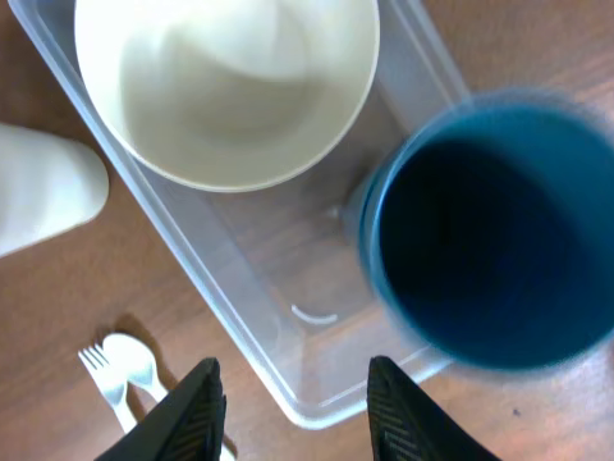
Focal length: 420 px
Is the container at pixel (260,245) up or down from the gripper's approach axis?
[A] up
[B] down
B
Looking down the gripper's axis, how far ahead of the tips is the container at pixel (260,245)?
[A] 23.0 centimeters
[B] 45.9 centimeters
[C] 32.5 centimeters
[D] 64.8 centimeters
A
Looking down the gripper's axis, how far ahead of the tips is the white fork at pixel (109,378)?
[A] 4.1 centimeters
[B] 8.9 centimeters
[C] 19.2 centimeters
C
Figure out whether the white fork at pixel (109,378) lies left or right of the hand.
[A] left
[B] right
A
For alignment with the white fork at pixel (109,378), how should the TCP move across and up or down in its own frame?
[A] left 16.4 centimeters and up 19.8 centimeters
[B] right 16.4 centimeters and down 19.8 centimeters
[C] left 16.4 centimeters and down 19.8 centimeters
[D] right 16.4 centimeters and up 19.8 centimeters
C
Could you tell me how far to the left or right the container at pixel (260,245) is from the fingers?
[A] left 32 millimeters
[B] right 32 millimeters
A
